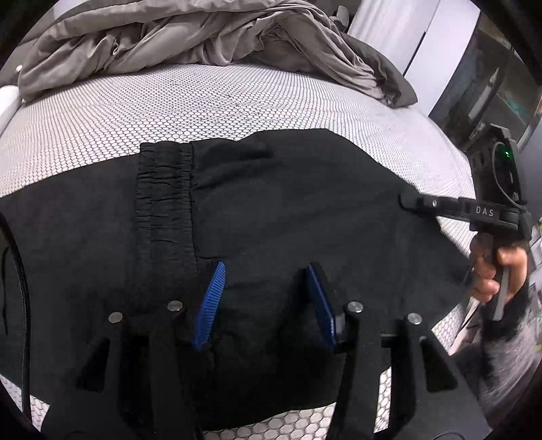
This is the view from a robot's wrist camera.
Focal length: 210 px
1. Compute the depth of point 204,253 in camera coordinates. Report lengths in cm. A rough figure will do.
13cm
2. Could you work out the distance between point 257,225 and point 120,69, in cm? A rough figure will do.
57cm
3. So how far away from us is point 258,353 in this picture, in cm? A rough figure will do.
10cm
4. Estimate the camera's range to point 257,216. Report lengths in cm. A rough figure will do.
16cm
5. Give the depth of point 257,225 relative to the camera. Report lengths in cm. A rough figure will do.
16cm
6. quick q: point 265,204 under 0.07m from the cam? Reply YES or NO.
NO
